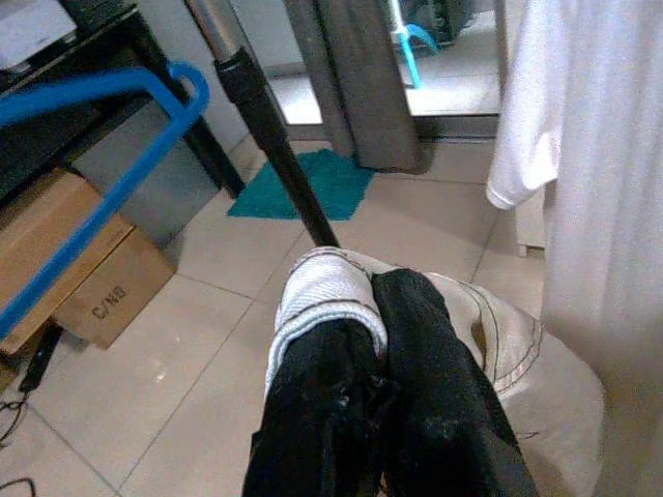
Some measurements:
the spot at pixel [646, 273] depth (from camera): 26.8 centimetres
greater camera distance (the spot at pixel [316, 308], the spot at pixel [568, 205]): the spot at pixel [568, 205]
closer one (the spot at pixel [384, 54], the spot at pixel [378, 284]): the spot at pixel [378, 284]
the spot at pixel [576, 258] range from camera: 34.1 centimetres
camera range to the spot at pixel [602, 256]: 31.0 centimetres
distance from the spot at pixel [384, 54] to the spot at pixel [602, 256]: 80.5 centimetres
